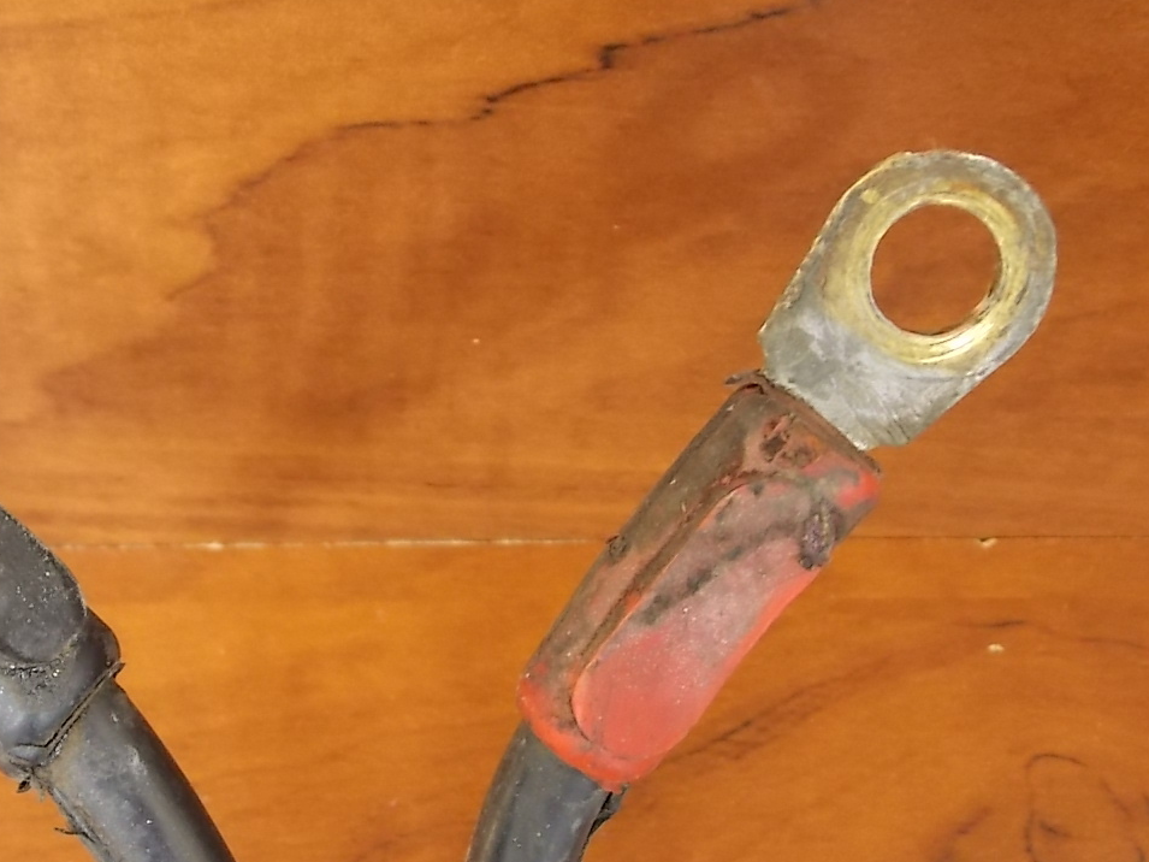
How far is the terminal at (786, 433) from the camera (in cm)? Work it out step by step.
Endpoints: (1015, 173), (534, 732)
True size ≈ 6.2 cm
Size in pixels = sqrt((1015 - 534)^2 + (732 - 173)^2) = 737 px
Focal length ≈ 1500 px
Distance = focal length * true size / size in pixels = 1500 * 6.2 / 737 = 12.6 cm
